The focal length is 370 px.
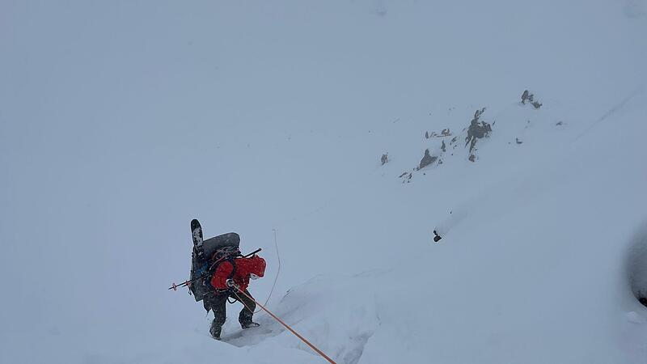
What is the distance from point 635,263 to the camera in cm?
300

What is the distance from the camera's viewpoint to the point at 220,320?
6.13 m

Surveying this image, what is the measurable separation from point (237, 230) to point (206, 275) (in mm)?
17465

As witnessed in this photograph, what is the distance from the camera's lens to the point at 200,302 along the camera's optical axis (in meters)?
18.8

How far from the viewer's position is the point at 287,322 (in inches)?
249

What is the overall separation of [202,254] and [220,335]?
4.69 feet

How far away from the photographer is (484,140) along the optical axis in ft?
63.7

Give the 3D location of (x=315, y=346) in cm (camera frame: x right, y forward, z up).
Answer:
(-10, 491, -218)

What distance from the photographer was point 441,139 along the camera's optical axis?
24219mm

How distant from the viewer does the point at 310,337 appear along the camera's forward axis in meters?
5.13

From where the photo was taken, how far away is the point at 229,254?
601cm

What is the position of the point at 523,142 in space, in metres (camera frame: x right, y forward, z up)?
(9.54, 17.64, 1.87)

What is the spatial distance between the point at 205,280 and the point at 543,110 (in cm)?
2022

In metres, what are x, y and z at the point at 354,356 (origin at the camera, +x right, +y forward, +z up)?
(0.37, 4.36, -2.05)

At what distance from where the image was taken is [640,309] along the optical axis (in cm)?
279
